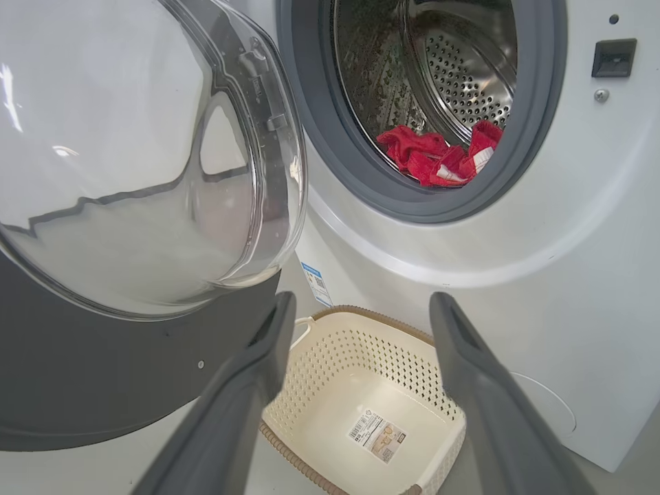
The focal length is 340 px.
Say the depth of the drum located at 463,62. Report lengths in millimeters. A rough figure will do.
Answer:
553 millimetres
Am I right that the point at 597,56 is closer to the camera than the point at 590,181, or not? Reply YES or NO.
Answer:
YES
Estimate the distance between the camera and the point at 207,287. Report lengths in millimeters. A rough figure will do.
Answer:
288 millimetres
Tell me which of the point at 179,46 and the point at 346,466 sits nearer to the lens.
Answer:
the point at 179,46
Depth of the point at 523,218 from the viewer (millimeters)? A rough figure will do.
Answer:
284 millimetres
So how far away from us is the point at 58,350 in this picture (millimeters)? A rough figure will do.
Answer:
209 millimetres
How far would I have to move to get from the point at 590,181 to the drum located at 463,62 in a straight line (millimeters)? A rough figure will do.
Answer:
428 millimetres
